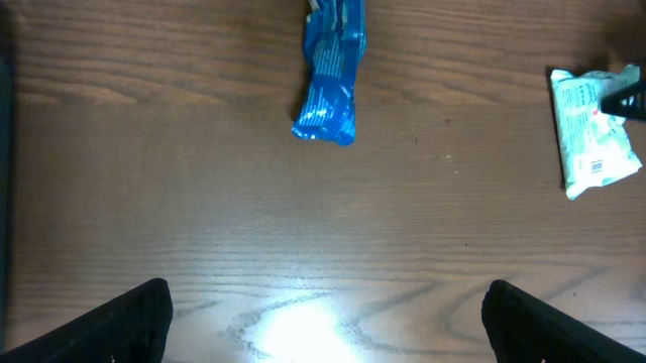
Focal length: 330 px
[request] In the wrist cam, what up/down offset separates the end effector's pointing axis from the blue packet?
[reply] 0.067m up
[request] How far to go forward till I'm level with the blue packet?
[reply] 0.239m
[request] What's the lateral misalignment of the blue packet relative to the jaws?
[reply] 0.008m to the right
